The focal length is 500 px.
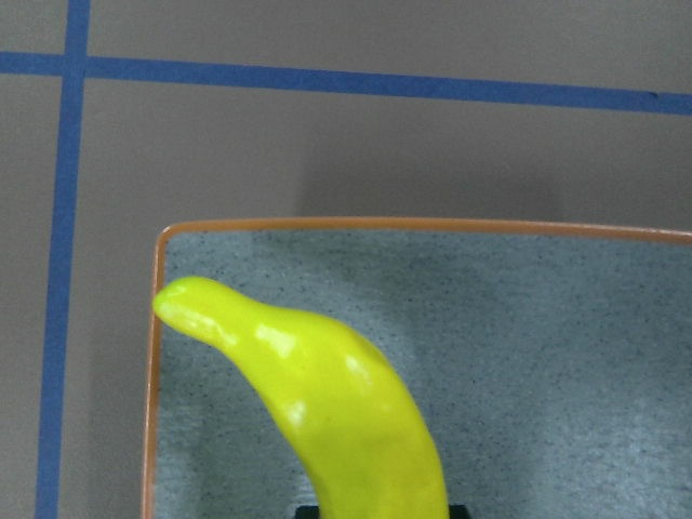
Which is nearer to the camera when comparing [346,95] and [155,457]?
[155,457]

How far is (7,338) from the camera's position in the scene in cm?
22.8

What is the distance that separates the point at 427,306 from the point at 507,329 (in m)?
0.031

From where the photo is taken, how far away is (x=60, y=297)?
22.9 centimetres

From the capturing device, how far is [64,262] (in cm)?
22.9

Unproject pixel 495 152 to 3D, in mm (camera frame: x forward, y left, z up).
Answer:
(234, -70, 51)

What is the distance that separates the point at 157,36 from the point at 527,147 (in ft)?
0.588

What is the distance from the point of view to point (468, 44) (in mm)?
235

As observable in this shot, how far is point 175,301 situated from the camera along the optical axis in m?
0.149

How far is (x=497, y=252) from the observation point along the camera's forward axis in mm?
175

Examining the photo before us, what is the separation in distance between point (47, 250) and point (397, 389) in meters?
0.182

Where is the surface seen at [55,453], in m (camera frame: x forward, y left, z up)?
(0.228, 0.133, -0.088)

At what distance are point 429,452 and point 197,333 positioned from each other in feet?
0.242

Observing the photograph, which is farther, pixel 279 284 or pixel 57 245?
pixel 57 245

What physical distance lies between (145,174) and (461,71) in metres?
0.154

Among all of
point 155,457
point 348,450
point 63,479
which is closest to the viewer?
point 348,450

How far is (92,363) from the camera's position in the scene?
22.9 cm

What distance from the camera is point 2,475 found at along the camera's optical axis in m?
0.227

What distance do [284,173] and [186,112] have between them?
0.174 ft

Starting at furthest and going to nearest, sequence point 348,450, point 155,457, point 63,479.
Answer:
point 63,479
point 155,457
point 348,450

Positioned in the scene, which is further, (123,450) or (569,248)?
(123,450)

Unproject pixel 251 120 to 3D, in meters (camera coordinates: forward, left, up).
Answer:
(0.232, 0.044, 0.065)

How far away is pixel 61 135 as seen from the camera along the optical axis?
0.230m
